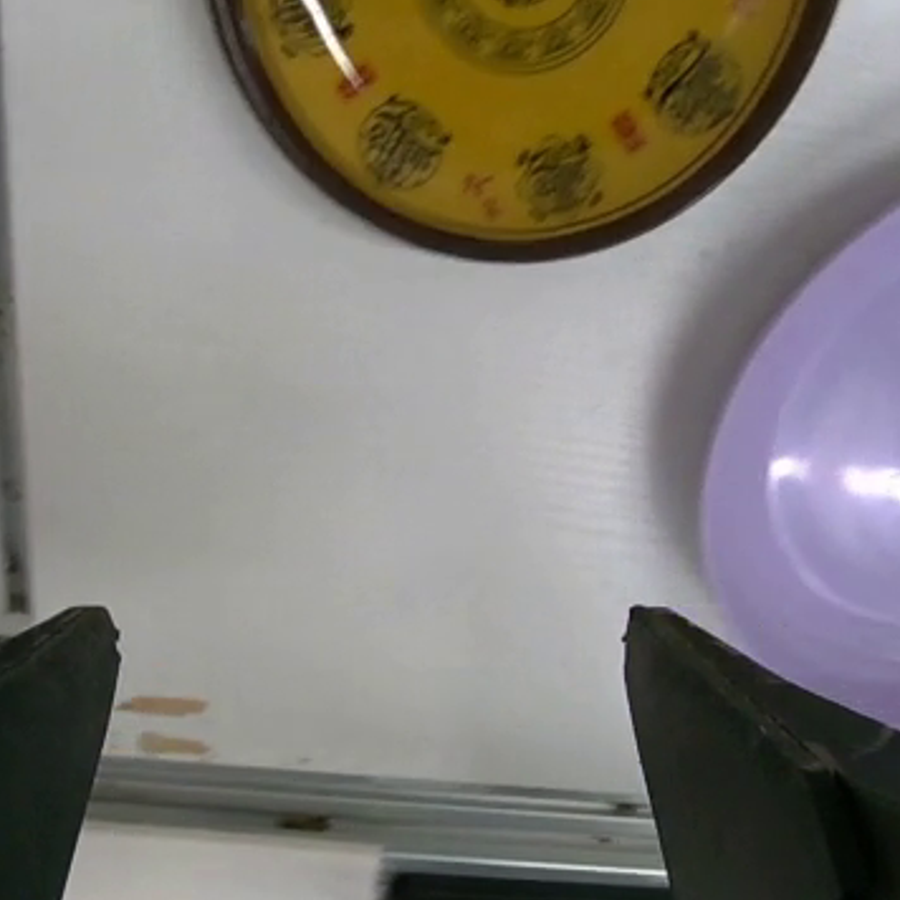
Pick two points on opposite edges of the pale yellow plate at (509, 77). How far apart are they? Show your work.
Actual size ≈ 13.6 cm
Edge pixels: (241, 79), (800, 79)
Size in pixels = 800 - 241 = 559 px
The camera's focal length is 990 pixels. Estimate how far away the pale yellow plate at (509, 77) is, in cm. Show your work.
Distance from the camera = focal length * actual size / size in pixels = 990 * 13.6 / 559 = 24.1 cm
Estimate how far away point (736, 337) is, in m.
0.297
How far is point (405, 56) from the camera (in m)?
0.245
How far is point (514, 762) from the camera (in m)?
0.376
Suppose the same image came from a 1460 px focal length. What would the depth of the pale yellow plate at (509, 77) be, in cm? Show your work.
Distance from the camera = focal length * actual size / size in pixels = 1460 * 13.6 / 559 = 35.5 cm
